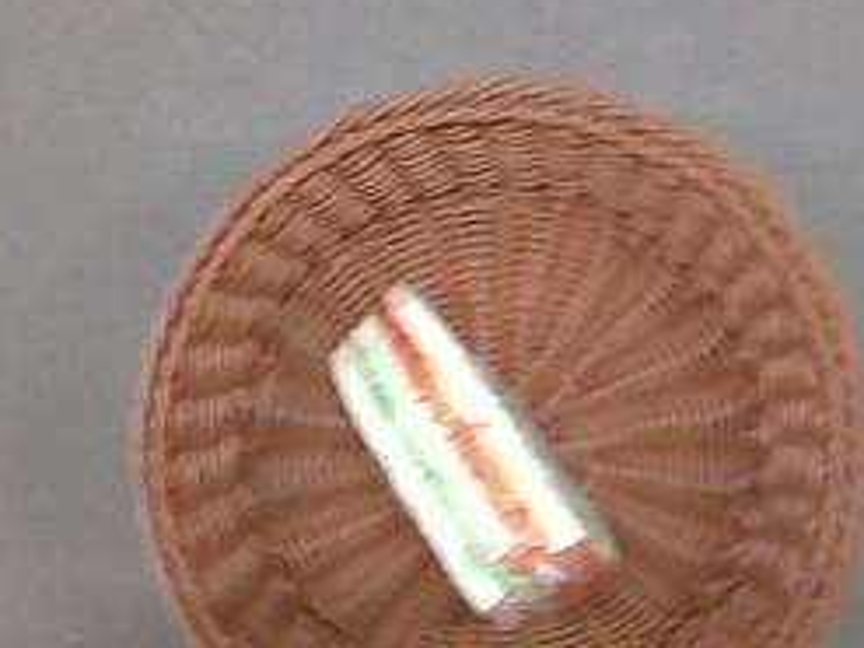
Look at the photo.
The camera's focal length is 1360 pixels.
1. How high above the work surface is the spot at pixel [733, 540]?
0.015 m
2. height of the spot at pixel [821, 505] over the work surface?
0.051 m
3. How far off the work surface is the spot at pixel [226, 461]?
0.021 m
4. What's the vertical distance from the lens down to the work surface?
0.592 m
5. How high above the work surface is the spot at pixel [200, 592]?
0.049 m
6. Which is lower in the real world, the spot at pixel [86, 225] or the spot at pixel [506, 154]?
the spot at pixel [86, 225]
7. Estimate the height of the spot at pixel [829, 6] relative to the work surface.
0.000 m
